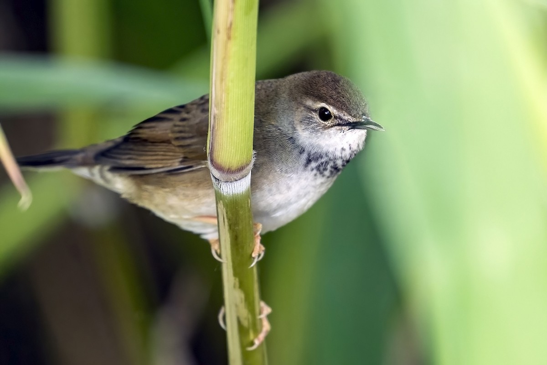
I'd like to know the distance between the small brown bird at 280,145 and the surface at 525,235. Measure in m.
around 0.088 metres
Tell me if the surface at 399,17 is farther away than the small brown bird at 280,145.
no
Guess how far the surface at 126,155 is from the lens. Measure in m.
around 0.298 metres
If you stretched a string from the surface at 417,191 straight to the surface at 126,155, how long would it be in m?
around 0.118 metres
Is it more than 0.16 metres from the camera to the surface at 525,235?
yes
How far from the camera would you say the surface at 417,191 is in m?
around 0.218 metres
